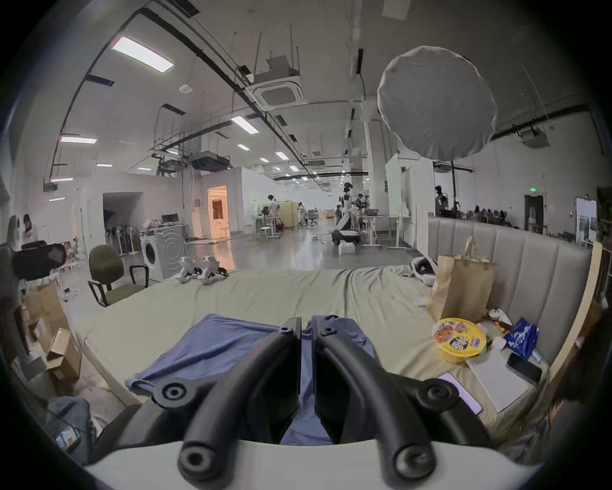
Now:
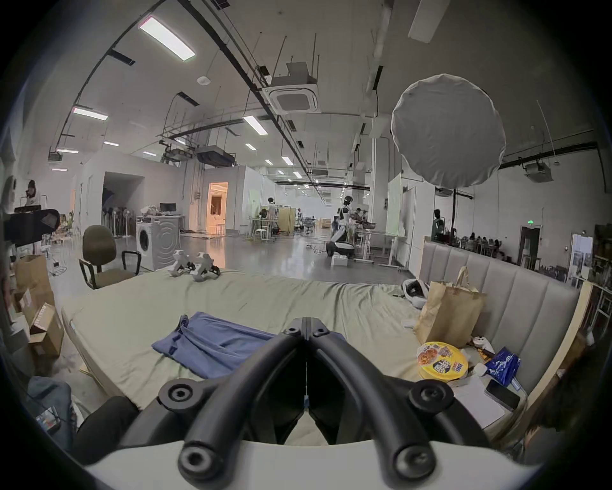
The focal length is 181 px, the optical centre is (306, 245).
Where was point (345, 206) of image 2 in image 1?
[346, 193]
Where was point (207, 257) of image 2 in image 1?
[213, 259]
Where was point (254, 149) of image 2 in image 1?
[247, 149]
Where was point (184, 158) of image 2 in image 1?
[179, 168]
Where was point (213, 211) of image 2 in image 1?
[216, 216]
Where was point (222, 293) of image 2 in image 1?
[231, 292]
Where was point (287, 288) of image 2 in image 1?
[294, 280]
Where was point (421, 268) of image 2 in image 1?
[429, 245]
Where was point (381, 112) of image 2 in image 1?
[369, 95]
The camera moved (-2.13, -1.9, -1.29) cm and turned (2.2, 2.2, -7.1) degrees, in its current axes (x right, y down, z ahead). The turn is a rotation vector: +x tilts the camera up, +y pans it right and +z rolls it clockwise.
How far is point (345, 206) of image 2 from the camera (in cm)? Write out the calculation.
Same point in image 1: (346, 193)
Lens distortion: small
With the camera's turn undone = (346, 193) rotated by (-2.2, -2.2, 7.1) degrees = (344, 206)
Disparity in x = 344 - 345 = -1 px, too small to triangulate
Estimated depth: about 442.3 cm
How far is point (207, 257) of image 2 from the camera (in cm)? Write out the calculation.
Same point in image 1: (213, 259)
Lens distortion: too large to triangulate
Estimated depth: about 111.5 cm
